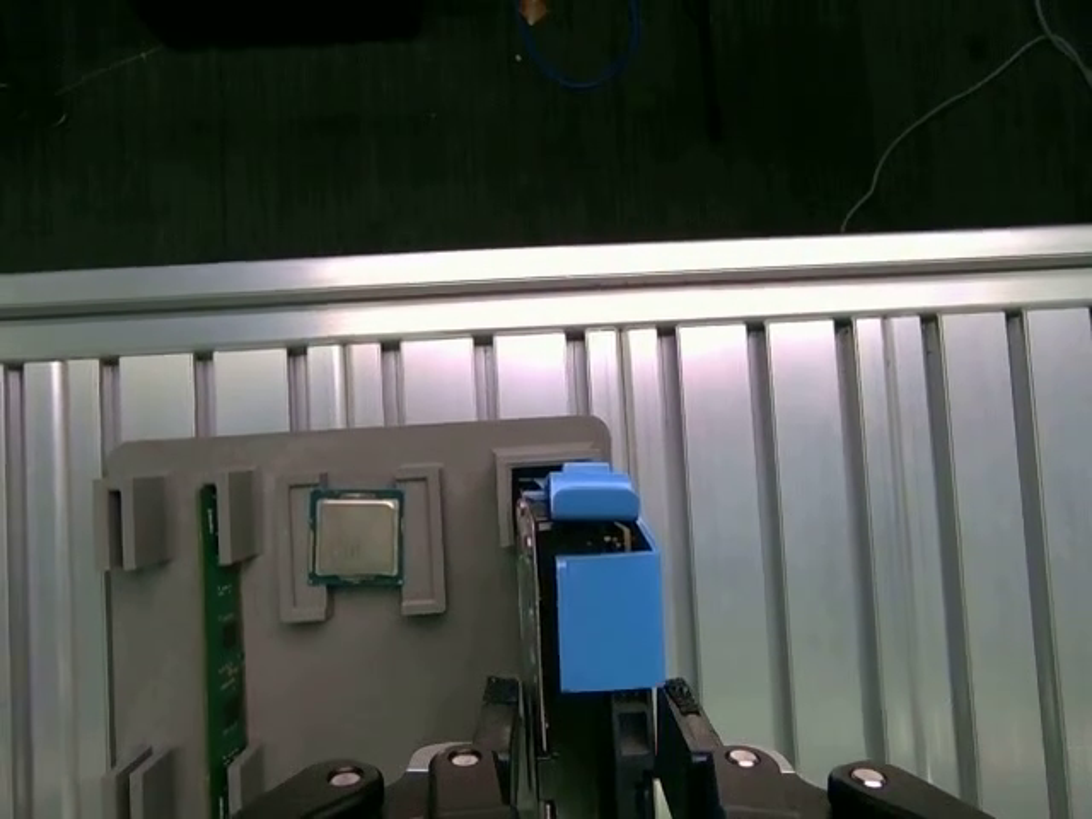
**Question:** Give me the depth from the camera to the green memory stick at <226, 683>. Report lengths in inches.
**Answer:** 10.1 inches

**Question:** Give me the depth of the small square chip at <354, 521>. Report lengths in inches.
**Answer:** 10.3 inches

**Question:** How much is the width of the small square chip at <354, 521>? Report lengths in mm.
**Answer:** 35 millimetres

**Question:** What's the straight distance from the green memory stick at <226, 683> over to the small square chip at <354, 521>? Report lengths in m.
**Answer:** 0.078 metres

